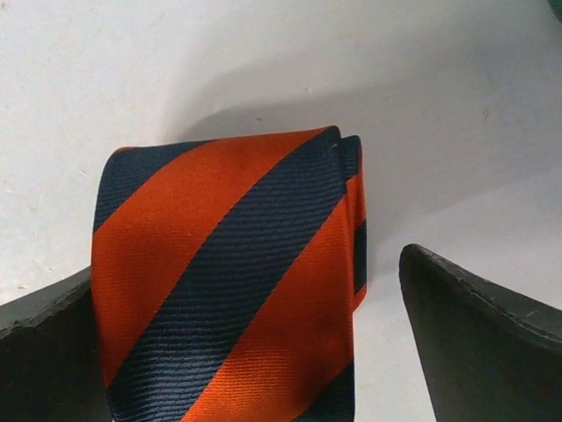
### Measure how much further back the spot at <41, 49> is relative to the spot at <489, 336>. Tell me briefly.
Estimated 5.1 centimeters.

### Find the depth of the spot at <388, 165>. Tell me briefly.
Roughly 15.8 centimeters from the viewpoint.

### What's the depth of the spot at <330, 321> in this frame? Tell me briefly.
Approximately 9.9 centimeters.

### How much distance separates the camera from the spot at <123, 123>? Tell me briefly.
It's 14.7 centimeters away.

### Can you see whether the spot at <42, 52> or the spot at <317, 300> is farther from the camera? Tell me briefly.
Probably the spot at <42, 52>.

